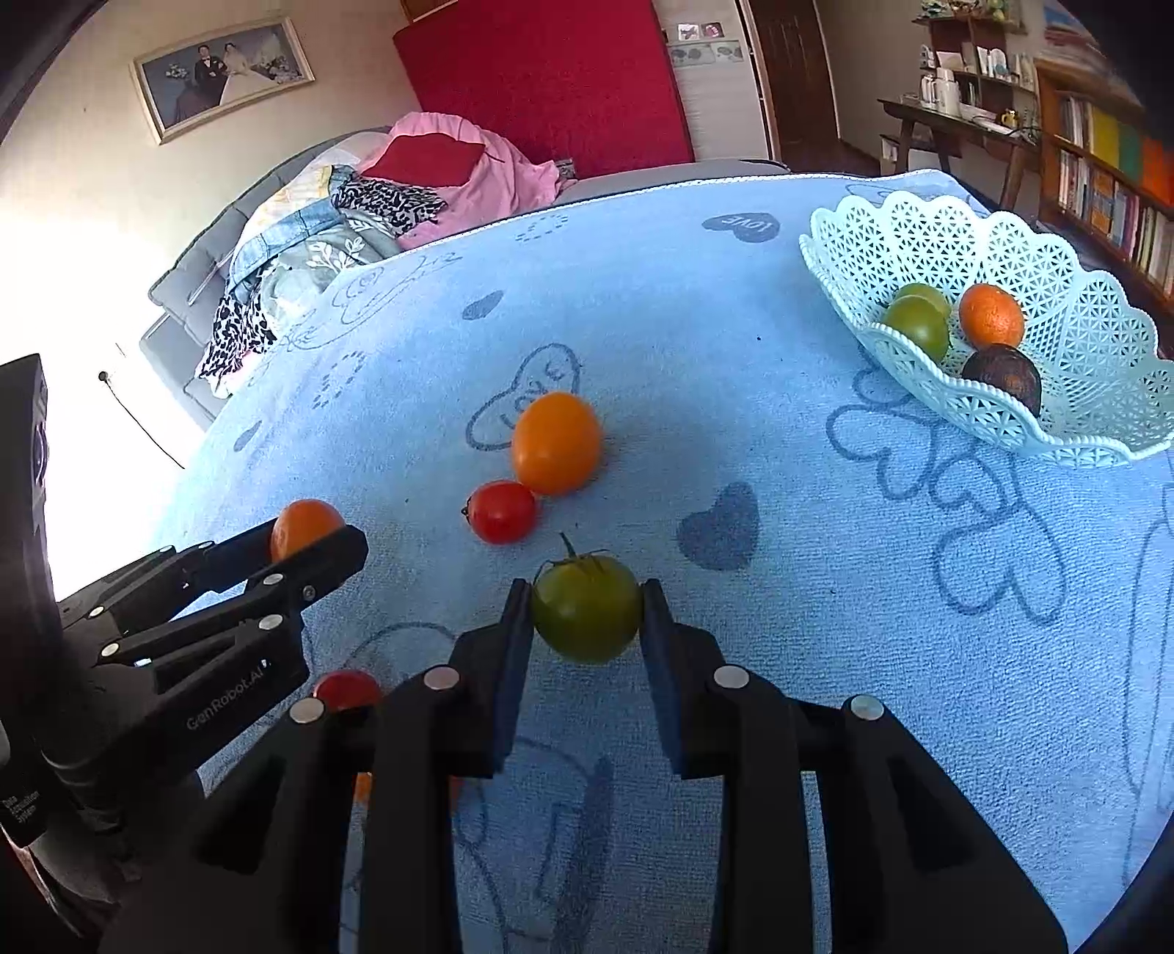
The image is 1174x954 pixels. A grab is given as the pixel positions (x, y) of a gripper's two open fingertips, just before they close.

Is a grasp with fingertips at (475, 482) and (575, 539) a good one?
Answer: Yes

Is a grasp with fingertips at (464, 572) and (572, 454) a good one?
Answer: No

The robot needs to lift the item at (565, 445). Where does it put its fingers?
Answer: [[503, 462], [591, 510]]

